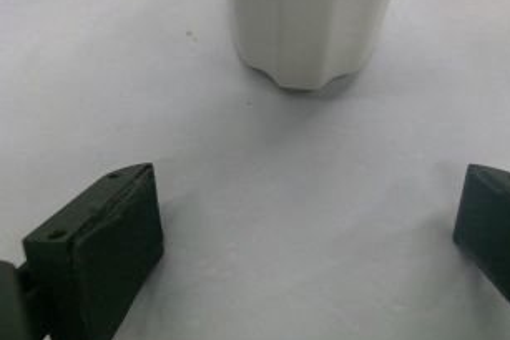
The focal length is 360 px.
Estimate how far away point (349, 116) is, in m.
0.120
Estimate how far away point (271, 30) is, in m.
0.102
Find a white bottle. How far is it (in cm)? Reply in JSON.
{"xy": [306, 30], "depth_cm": 9.9}
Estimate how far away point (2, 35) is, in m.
0.131
